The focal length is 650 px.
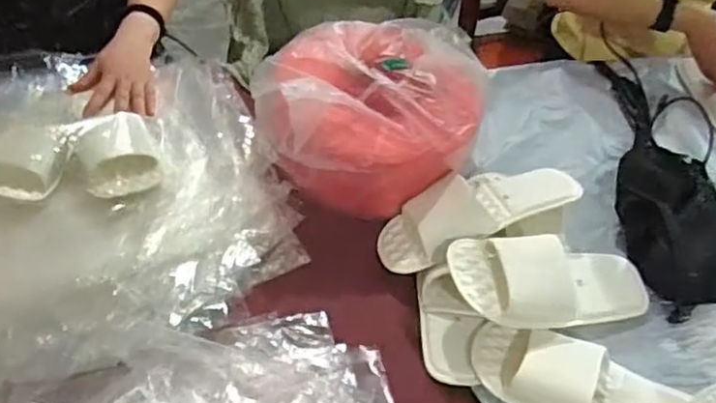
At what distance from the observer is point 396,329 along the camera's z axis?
0.78 m

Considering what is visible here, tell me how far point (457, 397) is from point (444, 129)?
323mm

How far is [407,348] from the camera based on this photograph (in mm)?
759

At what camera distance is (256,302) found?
77.2 cm

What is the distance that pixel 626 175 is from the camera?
0.92 metres

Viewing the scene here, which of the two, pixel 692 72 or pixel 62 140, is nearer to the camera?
pixel 62 140

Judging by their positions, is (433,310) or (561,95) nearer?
(433,310)

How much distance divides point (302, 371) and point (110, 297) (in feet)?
0.76

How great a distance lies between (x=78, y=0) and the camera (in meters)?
1.03

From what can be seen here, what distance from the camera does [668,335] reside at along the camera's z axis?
0.79 metres

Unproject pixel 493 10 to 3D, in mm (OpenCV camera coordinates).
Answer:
(303, -427, 1458)

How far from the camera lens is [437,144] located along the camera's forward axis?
0.81 metres

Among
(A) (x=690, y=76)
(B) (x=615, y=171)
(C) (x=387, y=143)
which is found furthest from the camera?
(A) (x=690, y=76)

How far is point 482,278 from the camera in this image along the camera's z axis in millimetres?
740

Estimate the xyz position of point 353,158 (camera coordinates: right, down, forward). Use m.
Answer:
(-0.005, -0.053, 0.797)

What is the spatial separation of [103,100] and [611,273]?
0.71m

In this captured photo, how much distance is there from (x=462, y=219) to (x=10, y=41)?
2.473ft

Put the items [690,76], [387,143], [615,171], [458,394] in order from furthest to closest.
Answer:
1. [690,76]
2. [615,171]
3. [387,143]
4. [458,394]

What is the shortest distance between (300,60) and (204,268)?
0.29 metres

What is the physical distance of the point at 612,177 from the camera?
3.050 ft

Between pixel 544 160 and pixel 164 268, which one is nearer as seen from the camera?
pixel 164 268

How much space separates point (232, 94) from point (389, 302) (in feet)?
1.30

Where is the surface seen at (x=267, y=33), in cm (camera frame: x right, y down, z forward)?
(-17.6, -32.8, 127.3)
